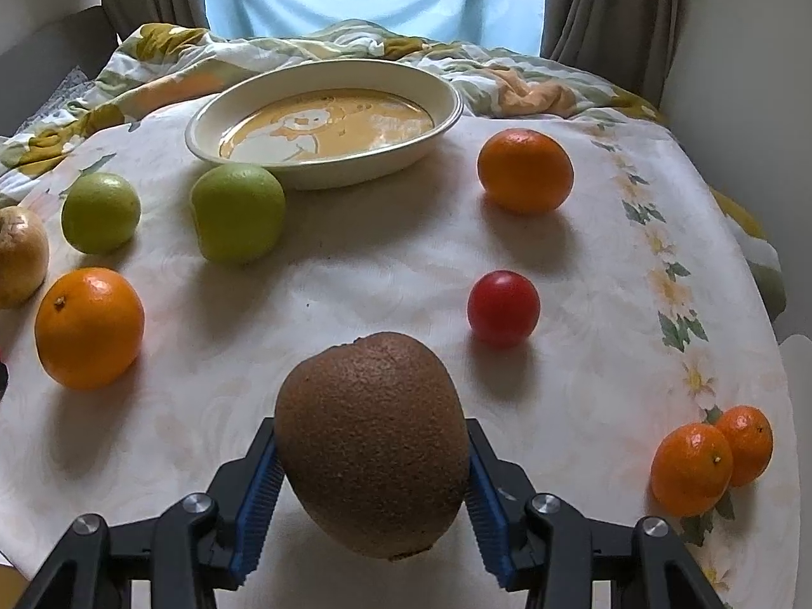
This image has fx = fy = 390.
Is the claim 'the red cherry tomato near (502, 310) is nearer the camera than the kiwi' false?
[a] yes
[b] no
[a]
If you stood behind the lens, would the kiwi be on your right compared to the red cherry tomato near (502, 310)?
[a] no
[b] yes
[a]
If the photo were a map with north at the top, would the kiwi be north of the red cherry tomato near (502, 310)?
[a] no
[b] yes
[a]
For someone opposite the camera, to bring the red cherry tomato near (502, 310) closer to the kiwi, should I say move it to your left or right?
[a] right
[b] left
[a]
